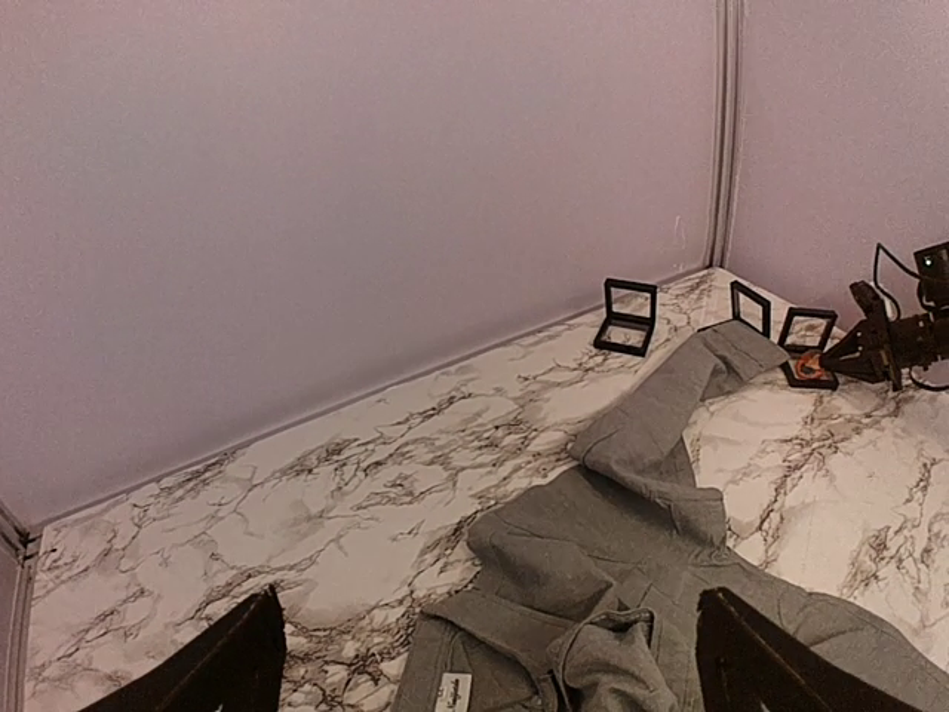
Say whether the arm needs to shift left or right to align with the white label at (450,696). To bring the tool in line with the white label at (450,696), nudge it left.
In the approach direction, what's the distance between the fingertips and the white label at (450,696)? Counting only the direction the gripper points, the white label at (450,696) is ahead of the jaw tips by 110 millimeters.
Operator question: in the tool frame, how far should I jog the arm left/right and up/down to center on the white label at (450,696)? To center the white label at (450,696) on the tool axis, the gripper moves 25 millimeters to the left and 243 millimeters down.
